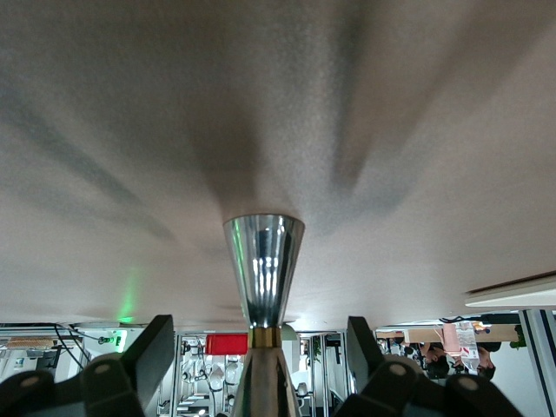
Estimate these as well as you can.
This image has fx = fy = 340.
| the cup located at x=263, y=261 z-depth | 15.3 centimetres |
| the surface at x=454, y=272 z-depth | 29.3 centimetres |
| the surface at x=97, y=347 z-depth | 105.0 centimetres |
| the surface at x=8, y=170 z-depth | 11.0 centimetres |
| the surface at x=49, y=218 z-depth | 15.2 centimetres |
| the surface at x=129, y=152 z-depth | 10.1 centimetres |
